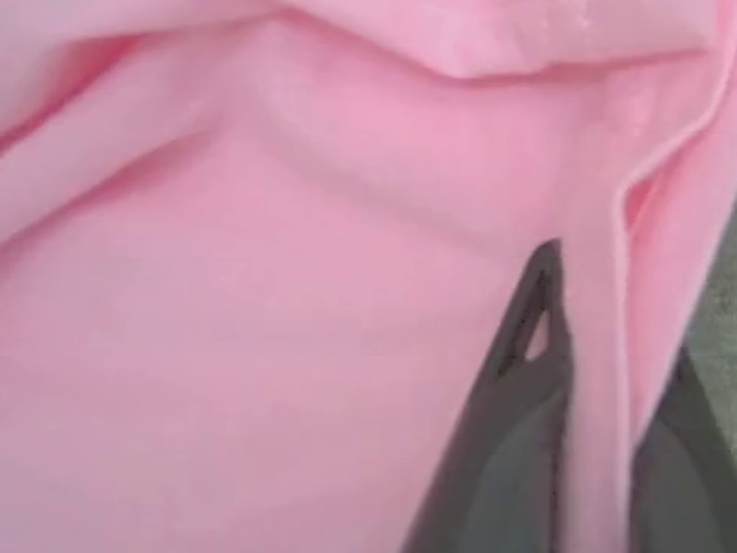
Input: I want the depth gap: how far behind the point at 402,225 is the point at 80,87? Measure in mm.
Output: 22
Input: Of the point at 425,221 and the point at 151,133, which one is farther from the camera?
Output: point at 151,133
Input: How distant is the point at 80,87 from the point at 200,347? Measure in mm.
Output: 47
Input: The point at 174,145 to the point at 425,221, how far? Measure in mm.
Output: 46
Input: The point at 402,225 and the point at 151,133: distance? Measure in mm.
Output: 45
